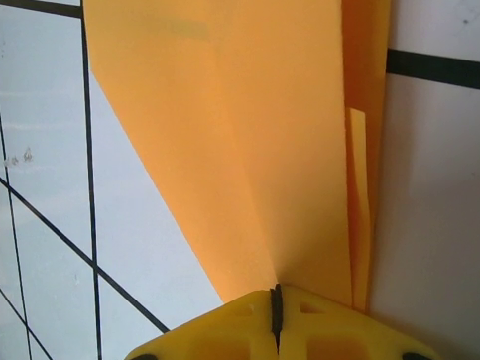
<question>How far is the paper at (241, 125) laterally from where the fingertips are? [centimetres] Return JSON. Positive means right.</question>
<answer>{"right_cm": -0.8}</answer>
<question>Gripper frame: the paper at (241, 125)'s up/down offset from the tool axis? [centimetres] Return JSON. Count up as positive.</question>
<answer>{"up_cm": 4.2}</answer>
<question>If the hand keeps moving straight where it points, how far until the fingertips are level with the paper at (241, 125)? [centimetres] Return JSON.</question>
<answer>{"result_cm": 1.3}</answer>
